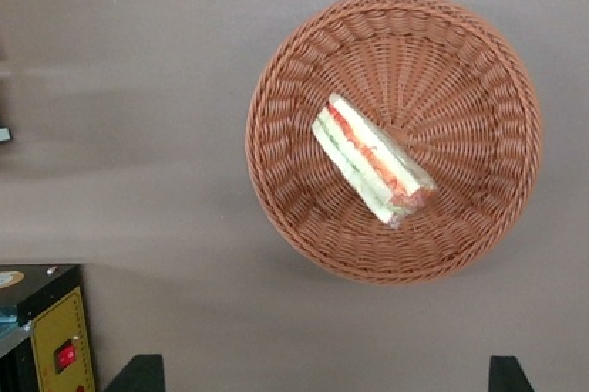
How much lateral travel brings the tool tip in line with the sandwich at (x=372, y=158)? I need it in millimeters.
15 mm to the right
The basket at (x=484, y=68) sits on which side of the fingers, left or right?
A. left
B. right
B
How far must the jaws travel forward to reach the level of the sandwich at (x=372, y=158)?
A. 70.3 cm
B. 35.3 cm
B
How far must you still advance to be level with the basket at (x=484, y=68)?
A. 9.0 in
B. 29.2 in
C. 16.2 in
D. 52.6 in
C
